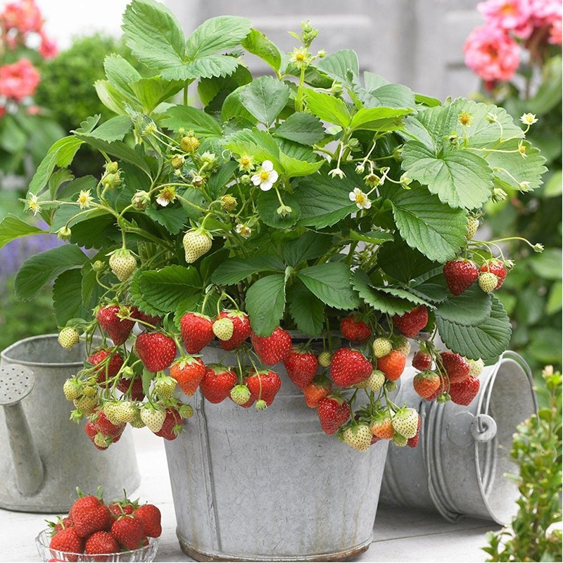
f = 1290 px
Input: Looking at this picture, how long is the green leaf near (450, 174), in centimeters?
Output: 8.8
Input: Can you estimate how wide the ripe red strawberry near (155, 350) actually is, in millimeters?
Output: 34
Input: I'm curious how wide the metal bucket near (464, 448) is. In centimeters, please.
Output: 19.7
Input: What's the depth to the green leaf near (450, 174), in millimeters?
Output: 1170
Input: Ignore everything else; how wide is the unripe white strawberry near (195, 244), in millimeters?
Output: 24
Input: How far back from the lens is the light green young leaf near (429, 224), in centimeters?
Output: 117.4
